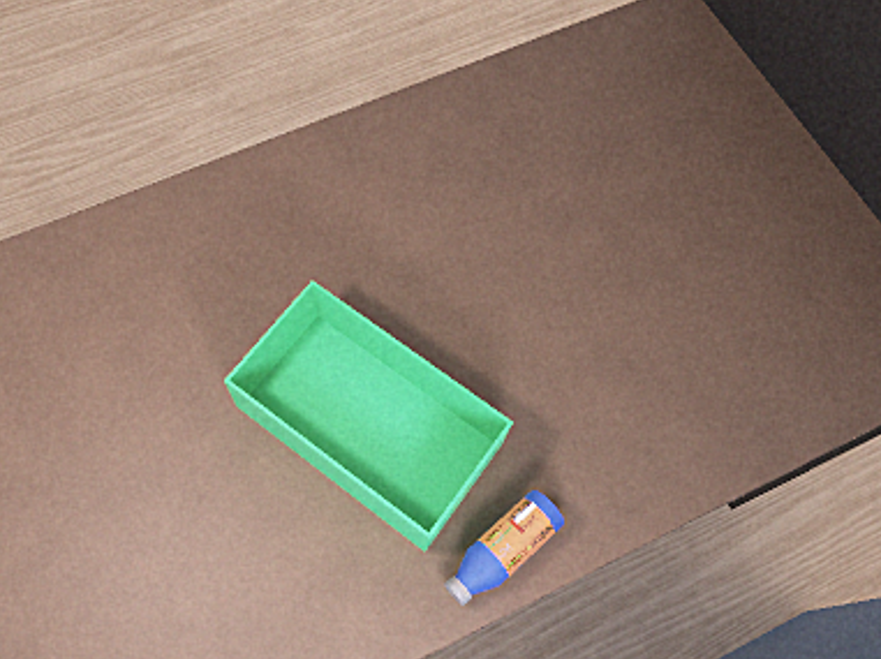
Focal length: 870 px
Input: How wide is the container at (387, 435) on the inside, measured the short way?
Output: 14.8 centimeters
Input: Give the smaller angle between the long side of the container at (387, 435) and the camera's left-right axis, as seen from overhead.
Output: 36 degrees
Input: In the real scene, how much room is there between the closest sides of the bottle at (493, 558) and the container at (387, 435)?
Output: 3.7 centimeters
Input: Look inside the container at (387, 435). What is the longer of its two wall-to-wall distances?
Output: 27.5 centimeters
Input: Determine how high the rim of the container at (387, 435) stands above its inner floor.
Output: 9.2 centimeters
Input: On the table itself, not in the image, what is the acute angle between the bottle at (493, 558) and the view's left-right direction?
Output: 42 degrees
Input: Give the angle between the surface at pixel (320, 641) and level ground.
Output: 0 degrees
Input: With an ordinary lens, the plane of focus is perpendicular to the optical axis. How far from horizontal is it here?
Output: 23 degrees
